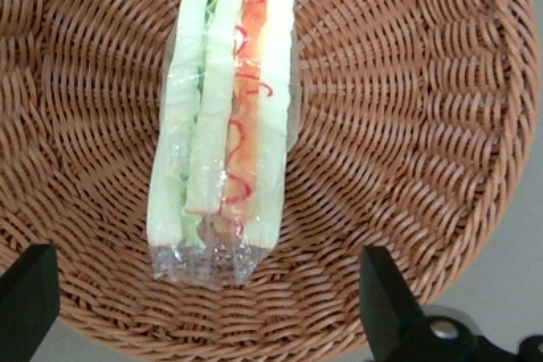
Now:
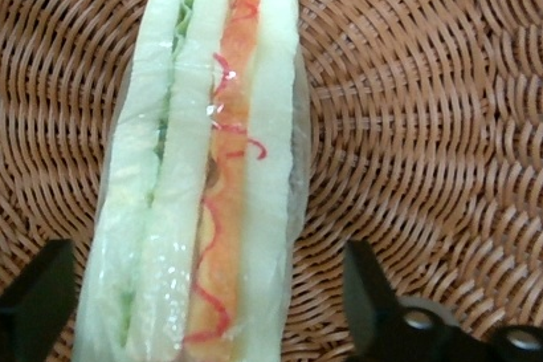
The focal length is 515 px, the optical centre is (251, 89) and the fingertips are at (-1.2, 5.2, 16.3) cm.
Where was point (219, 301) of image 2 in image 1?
[243, 180]
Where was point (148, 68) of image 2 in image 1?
[190, 33]
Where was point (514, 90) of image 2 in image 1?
[441, 70]
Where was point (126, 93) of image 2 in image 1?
[172, 49]
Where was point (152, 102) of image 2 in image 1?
[194, 56]
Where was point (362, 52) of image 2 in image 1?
[334, 35]
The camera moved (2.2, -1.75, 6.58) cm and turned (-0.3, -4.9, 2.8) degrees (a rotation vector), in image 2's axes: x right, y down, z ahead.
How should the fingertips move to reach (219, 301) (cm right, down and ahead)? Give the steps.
Match in image 1: (243, 180)
Lens distortion: small
Without the rotation = (243, 180) rotated by (0.3, 4.9, -2.8) degrees = (291, 177)
Shift in y = 177 - 301 = -124 px
Pixels from centre = 177 - 89 = 88 px
Depth = (focal length * move down - pixels from centre * move ahead) / shift = (515 * (-1.75) - 88 * 6.58) / (-124) = (-901.25 - 579.04) / (-124) = -1480.29 / (-124) = 11.9 cm
Right of the camera = (x - centre x) * depth / focal length = (219 - 251) * 11.9 / 515 = -0.7 cm
Down from the camera = (y - centre y) * depth / focal length = (301 - 89) * 11.9 / 515 = 4.9 cm
Offset = (right, down, depth) - fingertips = (-0.7, 4.9, 11.9) - (-1.2, 5.2, 16.3) = (0.5, -0.3, -4.4) cm
Between the fingers? maybe
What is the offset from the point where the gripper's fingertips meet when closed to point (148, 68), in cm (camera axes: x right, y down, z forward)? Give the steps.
Match in image 1: (190, 33)
Lens distortion: small
Without the rotation = (190, 33) rotated by (0.3, 4.9, -2.8) degrees = (232, 33)
Shift in x = 232 - 148 = 84 px
Pixels from centre = 232 - 251 = -19 px
Depth = (focal length * move right - pixels from centre * move ahead) / shift = (515 * 2.2 - (-19) * 6.58) / 84 = (1133 - (-125.02)) / 84 = 1258.02 / 84 = 15.0 cm
Right of the camera = (x - centre x) * depth / focal length = (148 - 251) * 15.0 / 515 = -3.0 cm
Down from the camera = (y - centre y) * depth / focal length = (68 - 89) * 15.0 / 515 = -0.6 cm
Offset = (right, down, depth) - fingertips = (-3.0, -0.6, 15.0) - (-1.2, 5.2, 16.3) = (-1.8, -5.8, -1.3) cm
Between the fingers? no
